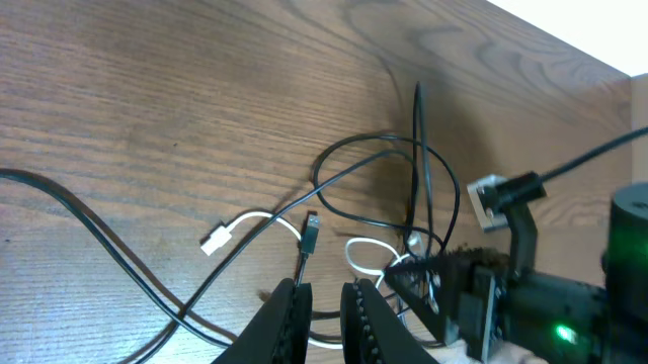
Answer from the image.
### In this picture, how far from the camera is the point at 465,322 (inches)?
8.9 inches

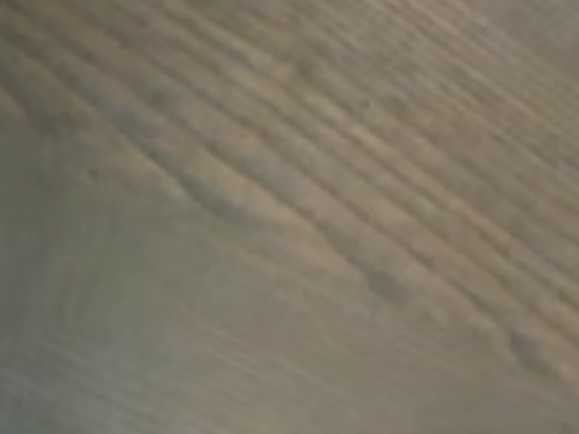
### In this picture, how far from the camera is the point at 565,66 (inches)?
18.3 inches

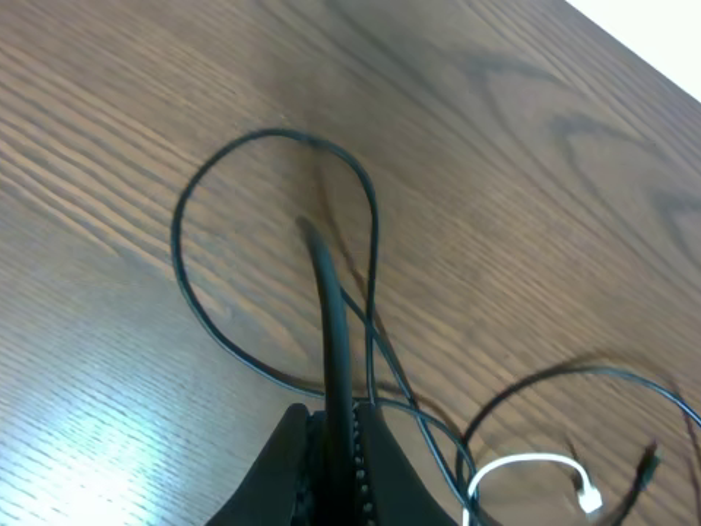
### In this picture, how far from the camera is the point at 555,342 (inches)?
14.3 inches

